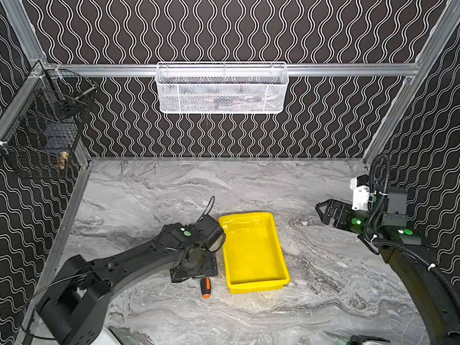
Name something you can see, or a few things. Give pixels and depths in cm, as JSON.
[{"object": "yellow plastic bin", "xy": [256, 260], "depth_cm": 94.7}, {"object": "black wire basket", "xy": [41, 138], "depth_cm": 95.8}, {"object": "white wire mesh basket", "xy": [210, 81], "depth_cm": 60.6}]
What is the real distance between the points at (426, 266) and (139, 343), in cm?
69.2
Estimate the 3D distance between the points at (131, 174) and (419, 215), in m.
1.027
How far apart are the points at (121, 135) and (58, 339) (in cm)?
87.5
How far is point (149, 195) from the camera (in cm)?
111.4
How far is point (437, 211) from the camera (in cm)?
86.9
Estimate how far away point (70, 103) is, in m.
0.918
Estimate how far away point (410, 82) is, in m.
0.967
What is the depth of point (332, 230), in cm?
102.5
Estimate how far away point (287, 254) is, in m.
0.966
